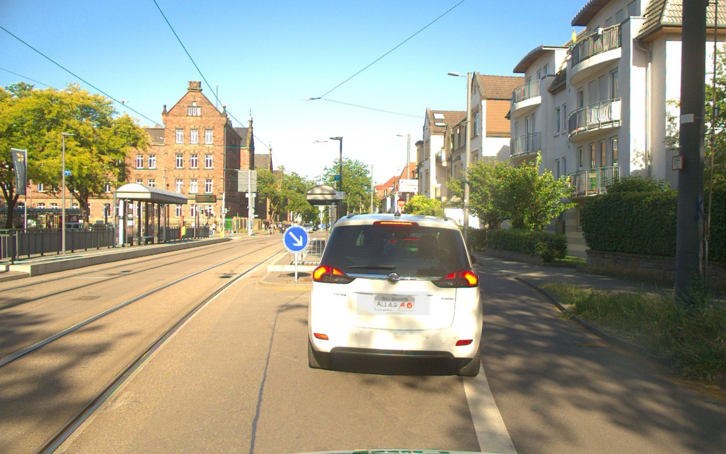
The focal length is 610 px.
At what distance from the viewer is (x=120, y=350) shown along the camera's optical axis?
7.47m

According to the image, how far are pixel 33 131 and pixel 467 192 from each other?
129ft

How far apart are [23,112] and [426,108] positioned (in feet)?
131

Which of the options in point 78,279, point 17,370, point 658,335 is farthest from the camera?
point 78,279

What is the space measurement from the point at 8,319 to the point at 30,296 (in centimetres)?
337

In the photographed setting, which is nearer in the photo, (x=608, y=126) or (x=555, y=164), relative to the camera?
(x=608, y=126)

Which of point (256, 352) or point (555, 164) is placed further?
point (555, 164)

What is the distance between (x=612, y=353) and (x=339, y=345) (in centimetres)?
403

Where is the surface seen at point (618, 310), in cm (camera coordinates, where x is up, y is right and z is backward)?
(-138, 416, -1019)

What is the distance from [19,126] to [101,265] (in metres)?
38.0

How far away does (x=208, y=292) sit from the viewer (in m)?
13.7

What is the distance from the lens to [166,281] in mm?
16281

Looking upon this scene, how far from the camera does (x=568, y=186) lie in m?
31.5

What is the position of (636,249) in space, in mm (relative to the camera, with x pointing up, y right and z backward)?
(-680, 7199, -16429)

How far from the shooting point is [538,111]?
35.8m

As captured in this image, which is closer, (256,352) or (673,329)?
(256,352)

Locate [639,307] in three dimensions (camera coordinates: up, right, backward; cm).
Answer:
(-118, 398, -898)

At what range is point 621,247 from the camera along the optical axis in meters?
17.2

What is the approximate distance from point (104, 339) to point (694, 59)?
29.4 ft

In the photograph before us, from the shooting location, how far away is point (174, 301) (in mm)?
12068

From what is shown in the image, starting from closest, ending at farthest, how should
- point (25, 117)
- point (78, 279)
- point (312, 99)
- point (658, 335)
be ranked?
1. point (658, 335)
2. point (78, 279)
3. point (312, 99)
4. point (25, 117)

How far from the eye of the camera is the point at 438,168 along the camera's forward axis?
220 feet

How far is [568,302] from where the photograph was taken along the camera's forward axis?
40.2ft
